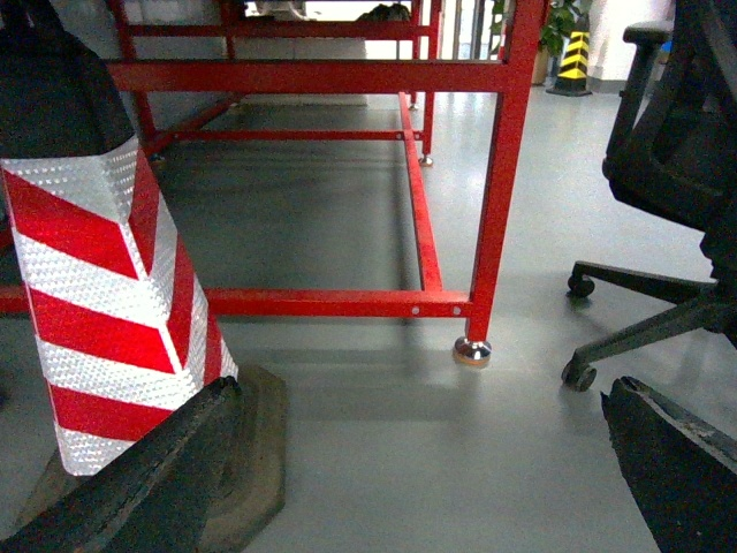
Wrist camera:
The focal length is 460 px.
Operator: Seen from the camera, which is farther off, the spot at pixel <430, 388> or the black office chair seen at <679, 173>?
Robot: the spot at pixel <430, 388>
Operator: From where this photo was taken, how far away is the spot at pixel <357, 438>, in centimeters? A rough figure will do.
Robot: 79 cm
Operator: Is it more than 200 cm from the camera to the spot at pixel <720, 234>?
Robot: no
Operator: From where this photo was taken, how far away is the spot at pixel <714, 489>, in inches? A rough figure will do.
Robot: 3 in
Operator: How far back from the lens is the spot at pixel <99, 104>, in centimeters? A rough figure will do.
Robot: 47 cm
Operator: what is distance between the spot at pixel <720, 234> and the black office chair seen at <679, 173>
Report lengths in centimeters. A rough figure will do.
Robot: 13 cm
